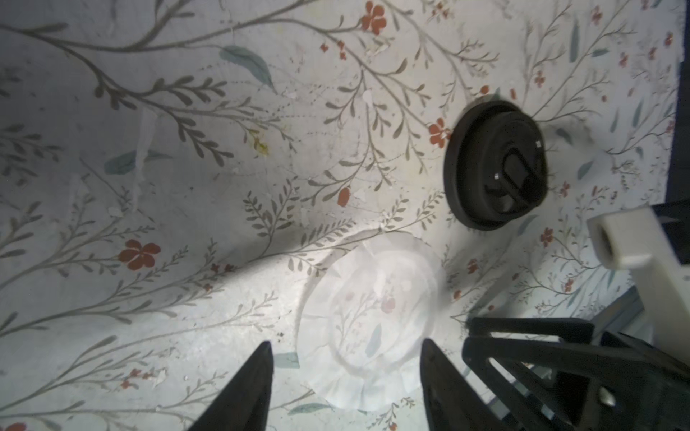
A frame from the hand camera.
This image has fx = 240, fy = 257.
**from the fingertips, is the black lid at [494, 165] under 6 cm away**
No

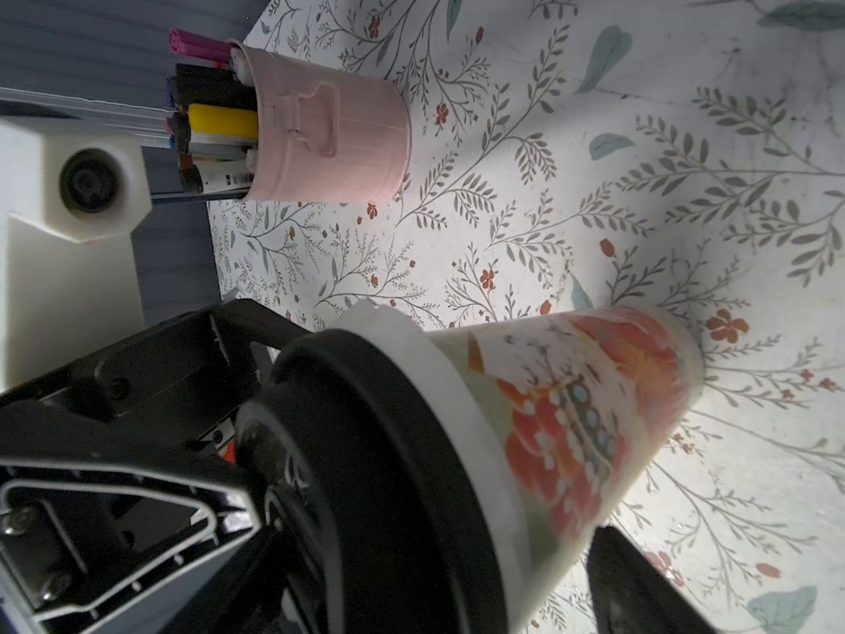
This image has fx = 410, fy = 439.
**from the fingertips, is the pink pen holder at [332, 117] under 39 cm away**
Yes

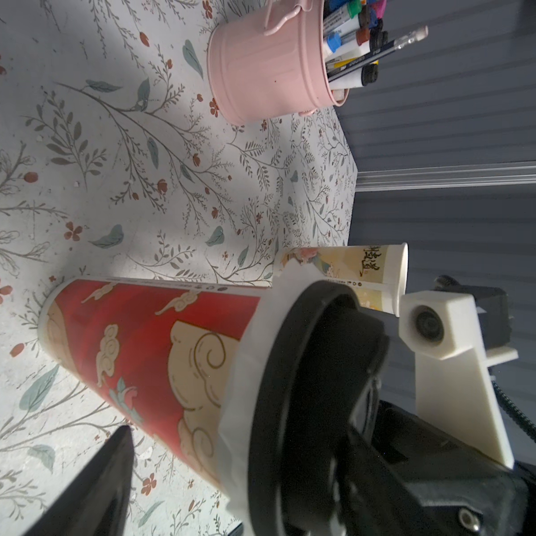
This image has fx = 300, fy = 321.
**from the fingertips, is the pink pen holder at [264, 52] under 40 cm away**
Yes

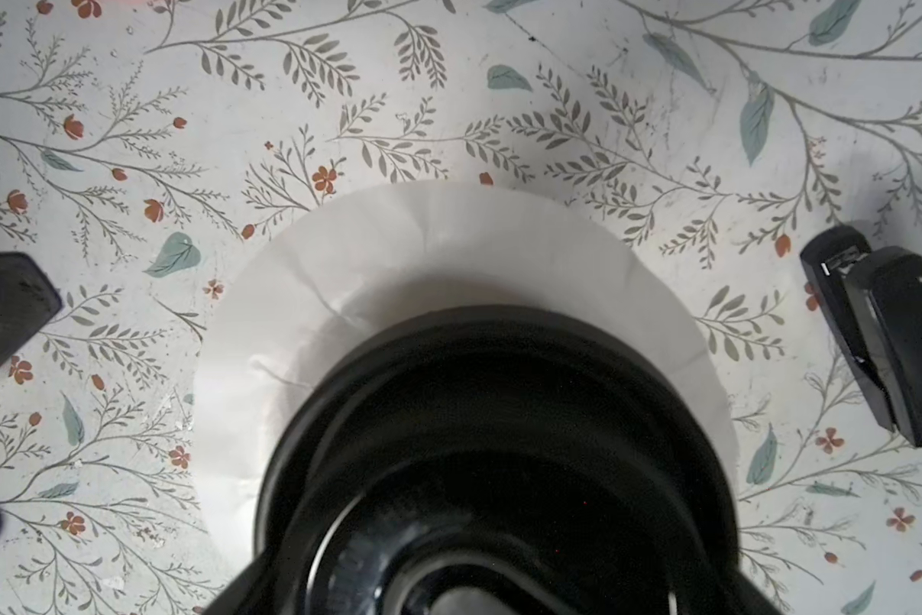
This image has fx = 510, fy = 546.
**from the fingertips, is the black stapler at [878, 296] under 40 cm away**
Yes

